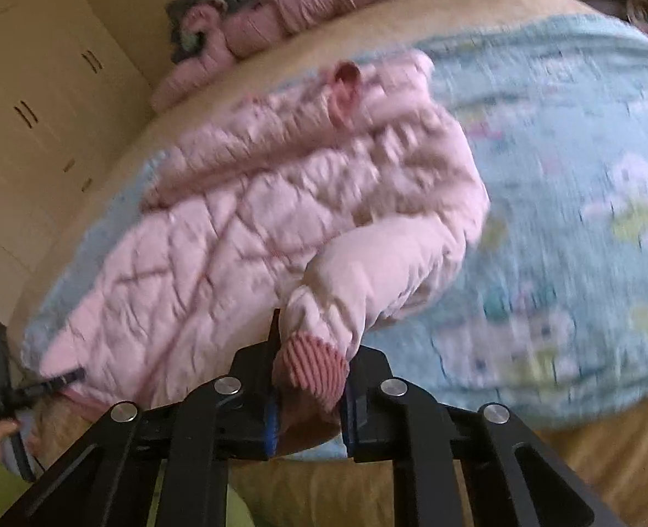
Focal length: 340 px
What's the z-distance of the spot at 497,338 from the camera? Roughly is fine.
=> Approximately 0.20 meters
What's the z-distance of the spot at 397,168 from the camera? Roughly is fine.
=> Approximately 0.30 meters
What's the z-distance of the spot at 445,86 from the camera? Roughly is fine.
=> Approximately 0.43 meters
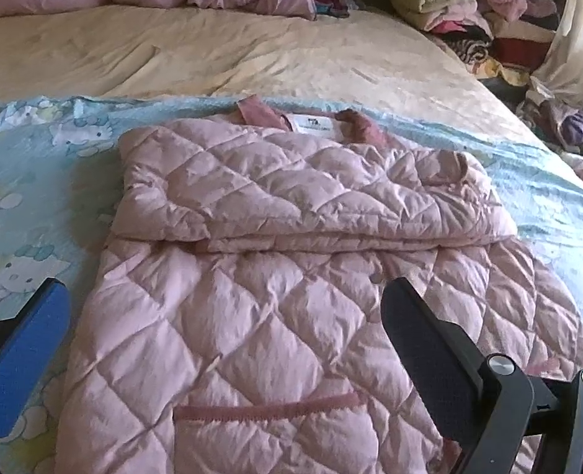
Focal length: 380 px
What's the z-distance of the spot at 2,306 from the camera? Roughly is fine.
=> Approximately 0.28 meters
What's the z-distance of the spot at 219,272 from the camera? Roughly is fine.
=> Approximately 0.34 meters
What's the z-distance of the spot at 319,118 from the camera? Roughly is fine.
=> Approximately 0.60 meters
